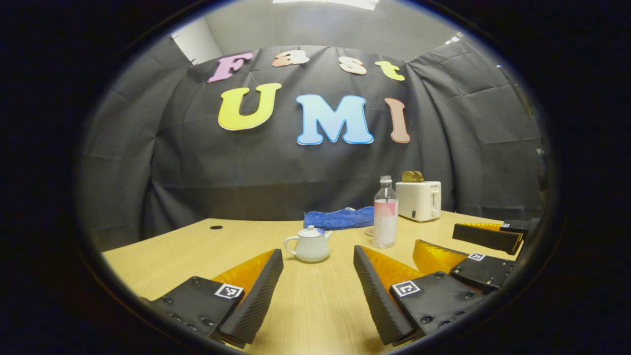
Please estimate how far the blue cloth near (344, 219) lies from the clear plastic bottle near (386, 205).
10.8in.
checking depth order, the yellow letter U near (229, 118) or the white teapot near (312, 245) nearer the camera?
The white teapot.
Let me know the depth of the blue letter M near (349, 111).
28.2in.
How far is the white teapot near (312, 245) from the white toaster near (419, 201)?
16.9in.
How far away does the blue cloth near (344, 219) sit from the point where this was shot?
23.2in.
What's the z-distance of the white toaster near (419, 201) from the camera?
19.1in.
